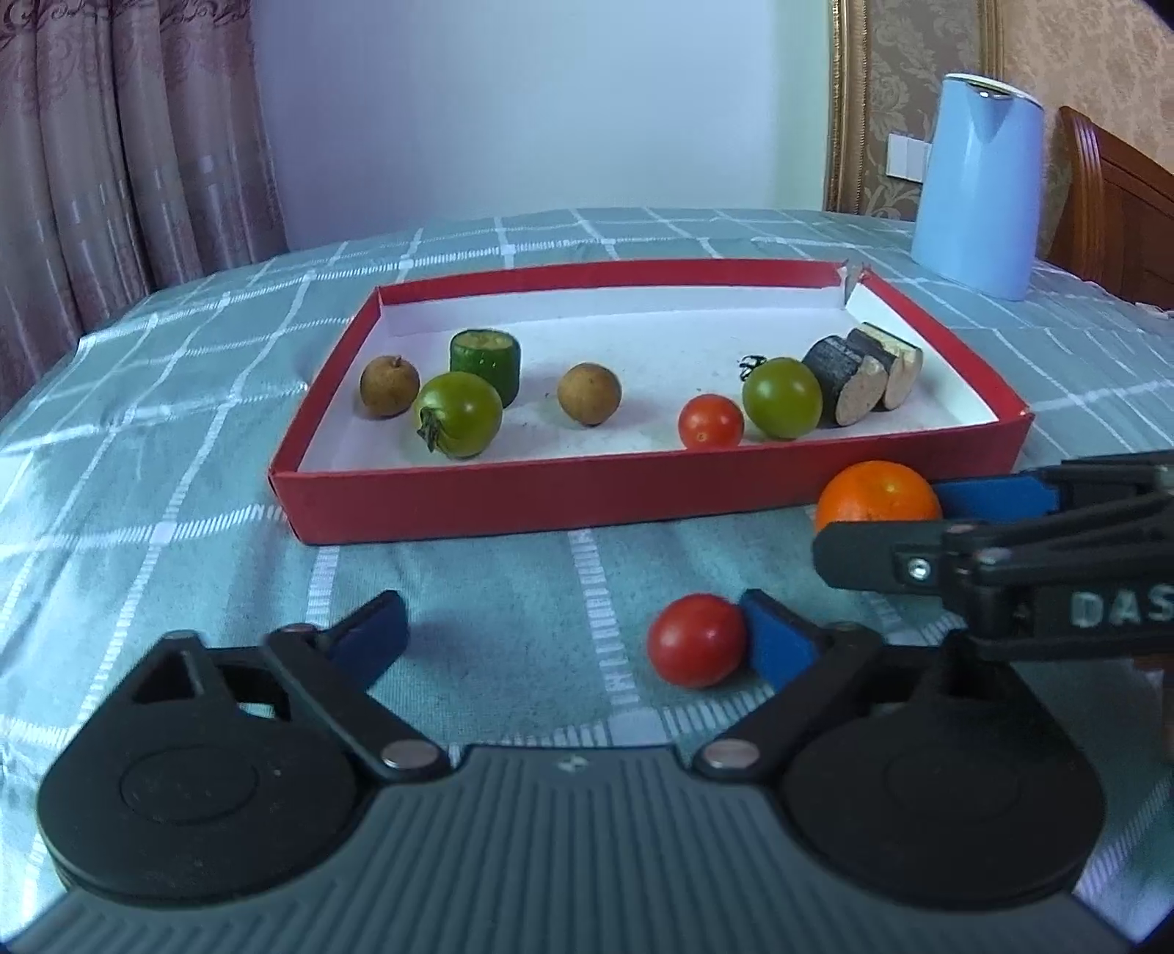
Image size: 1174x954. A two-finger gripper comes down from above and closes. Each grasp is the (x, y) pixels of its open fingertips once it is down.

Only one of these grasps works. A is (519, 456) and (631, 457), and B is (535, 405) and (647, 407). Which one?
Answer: B

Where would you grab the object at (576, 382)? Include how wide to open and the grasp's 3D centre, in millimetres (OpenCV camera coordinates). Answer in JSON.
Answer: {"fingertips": [[536, 427], [645, 402]], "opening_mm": 50, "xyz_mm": [8, -21, 229]}

